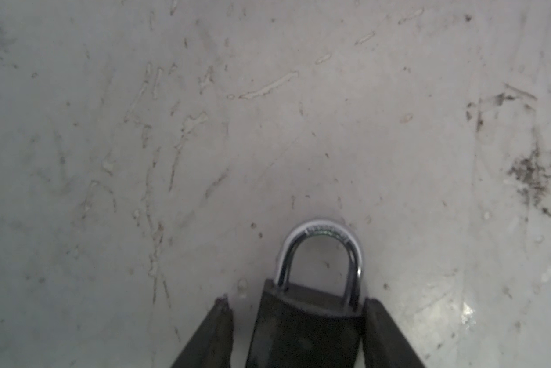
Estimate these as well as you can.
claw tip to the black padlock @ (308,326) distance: 1.0 centimeters.
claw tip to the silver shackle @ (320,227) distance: 2.8 centimeters.
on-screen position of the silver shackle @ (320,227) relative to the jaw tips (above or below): Above.
